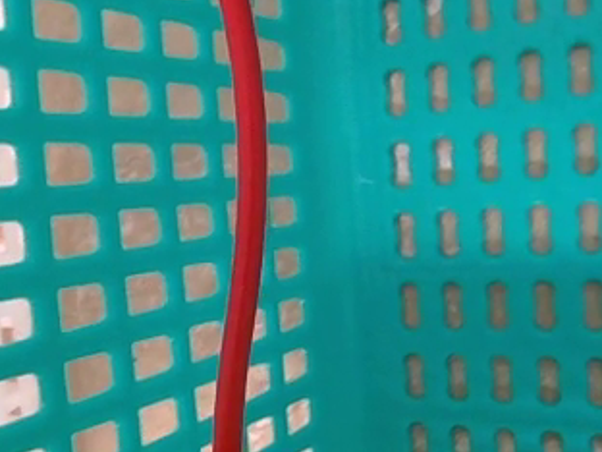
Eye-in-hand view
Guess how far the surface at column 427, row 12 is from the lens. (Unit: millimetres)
The camera is 161 mm from the surface at column 427, row 12.
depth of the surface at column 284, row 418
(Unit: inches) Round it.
Somewhere near 6 in.
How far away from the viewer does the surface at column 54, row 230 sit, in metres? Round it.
I'd say 0.12 m.
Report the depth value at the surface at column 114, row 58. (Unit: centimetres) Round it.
The camera is 13 cm from the surface at column 114, row 58.
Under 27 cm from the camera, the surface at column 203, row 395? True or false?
true
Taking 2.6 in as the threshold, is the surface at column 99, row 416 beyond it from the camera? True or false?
true
